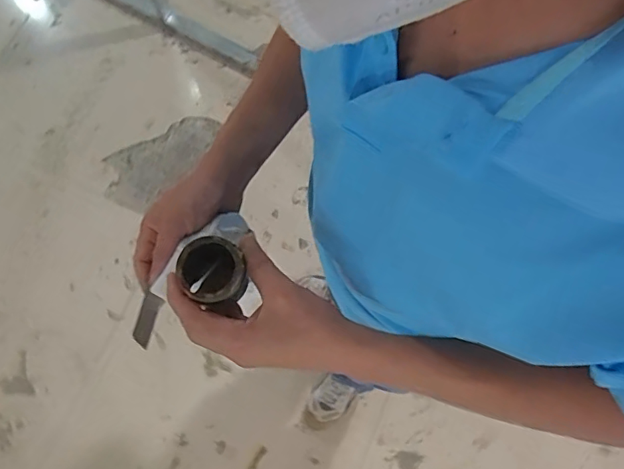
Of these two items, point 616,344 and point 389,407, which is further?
point 389,407

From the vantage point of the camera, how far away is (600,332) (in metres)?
0.229

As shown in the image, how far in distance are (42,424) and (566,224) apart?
4.893 ft

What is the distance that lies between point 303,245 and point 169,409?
590 mm

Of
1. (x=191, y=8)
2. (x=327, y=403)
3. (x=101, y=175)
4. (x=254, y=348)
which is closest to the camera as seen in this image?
(x=254, y=348)

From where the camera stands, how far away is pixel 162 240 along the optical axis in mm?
505

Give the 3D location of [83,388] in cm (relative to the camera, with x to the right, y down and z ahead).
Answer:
(-62.1, 41.8, 138.9)

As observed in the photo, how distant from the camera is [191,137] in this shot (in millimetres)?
1629

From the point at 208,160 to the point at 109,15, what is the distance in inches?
57.11

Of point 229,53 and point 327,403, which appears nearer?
point 327,403

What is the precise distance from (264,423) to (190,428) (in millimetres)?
202

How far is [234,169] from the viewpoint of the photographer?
20.94 inches

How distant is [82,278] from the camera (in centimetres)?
148.2

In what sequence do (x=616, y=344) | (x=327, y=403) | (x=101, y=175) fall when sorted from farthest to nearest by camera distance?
(x=101, y=175) → (x=327, y=403) → (x=616, y=344)

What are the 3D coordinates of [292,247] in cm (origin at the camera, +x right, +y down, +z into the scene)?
(-6.0, 4.0, 156.4)

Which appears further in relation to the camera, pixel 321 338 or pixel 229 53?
pixel 229 53

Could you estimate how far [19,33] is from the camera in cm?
170.4

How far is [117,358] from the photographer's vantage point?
1.427 meters

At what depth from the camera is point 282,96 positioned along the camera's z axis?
1.789 ft

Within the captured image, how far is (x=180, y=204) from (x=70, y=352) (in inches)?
43.87

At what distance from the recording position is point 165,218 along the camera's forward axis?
50.8cm

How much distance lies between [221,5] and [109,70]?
447mm

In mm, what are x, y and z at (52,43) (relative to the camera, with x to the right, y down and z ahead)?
(-859, -631, 1692)
